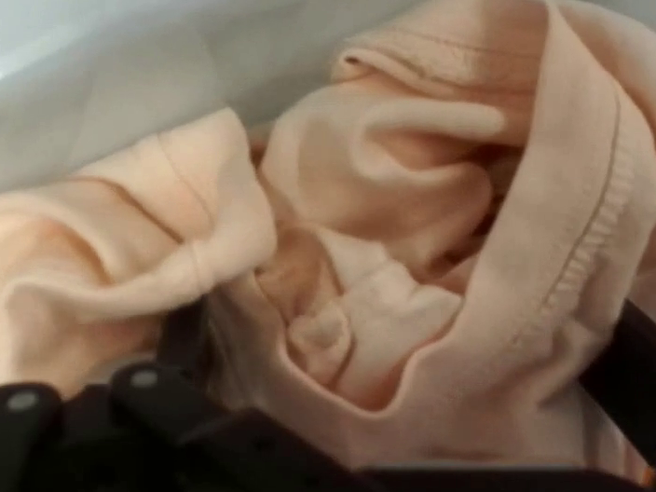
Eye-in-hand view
(1) Estimate how far from the lens point (186, 7) is. Give it in cm. Answer in JSON.
Solution: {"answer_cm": 10.2}
(2) How far does the camera sit from point (348, 152) in cm? Answer in JSON.
Solution: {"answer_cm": 13.4}
(3) How much distance separates the camera from point (584, 136) in cm? Answer in JSON.
Solution: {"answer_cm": 12.8}
(4) From the camera, how far is point (482, 164) in cm? Answer in JSON.
Solution: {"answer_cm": 14.3}
(5) Please compare point (123, 462) and point (144, 210) and say which is nearer to the camera. Answer in JSON.
Solution: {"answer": "point (123, 462)"}
(6) Measure how far point (482, 164) and point (111, 424) are from each other. Give it in cm. Answer in JSON.
Solution: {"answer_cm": 8.8}
(7) Camera distance of point (111, 424) in cm? Answer in JSON.
Solution: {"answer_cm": 10.9}
